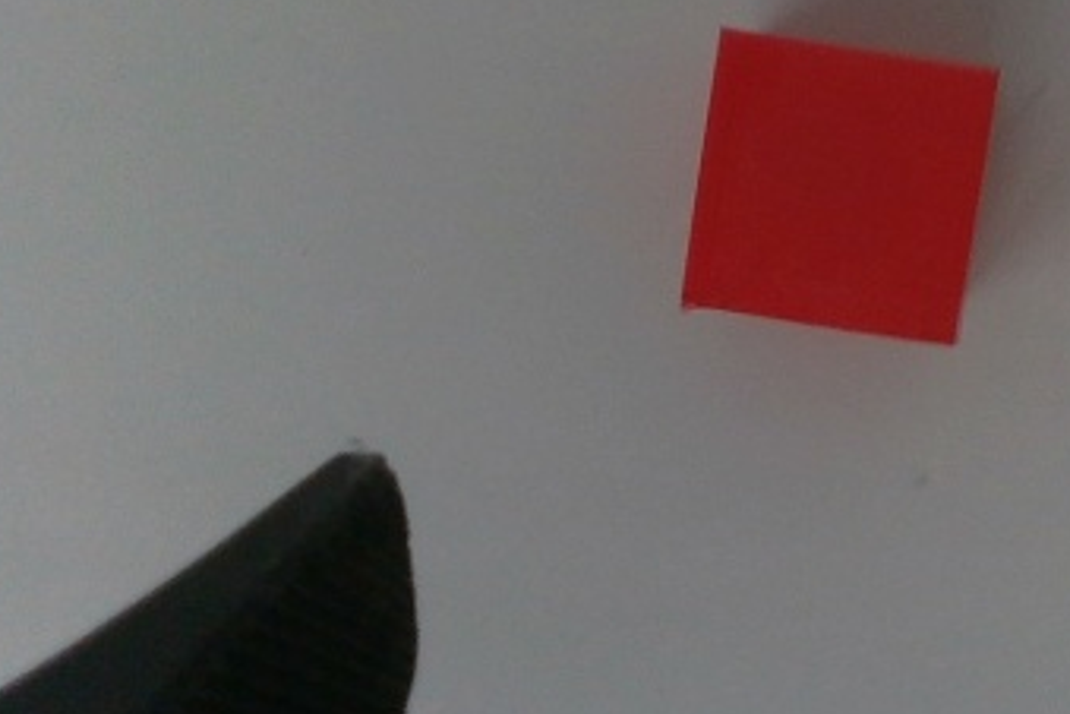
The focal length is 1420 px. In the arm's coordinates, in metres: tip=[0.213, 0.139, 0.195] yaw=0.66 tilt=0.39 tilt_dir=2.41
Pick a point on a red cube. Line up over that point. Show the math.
Red cube: pixel (831, 187)
Spot straight below the gripper: (855, 386)
Gap right in the picture ≈ -0.003 m
Gap up in the picture ≈ 0.040 m
Picture right, in the arm's axes = (cos(yaw), sin(yaw)) = (cos(0.66), sin(0.66)) = (0.790, 0.613)
Picture up, in the arm's axes = (-sin(yaw), cos(yaw)) = (-0.613, 0.790)
Move = gap right × picture right + gap up × picture up = -0.003 × (0.790, 0.613) + 0.040 × (-0.613, 0.790) = (-0.027, 0.030) m
Goal = tip + move = (0.213, 0.139) + (-0.027, 0.030) = (0.186, 0.169) m
Distance to move = √((-0.027)² + 0.030²) = 0.040 m
Lined up already (within 0.02 m)? 0.040 ≥ 0.02, so no
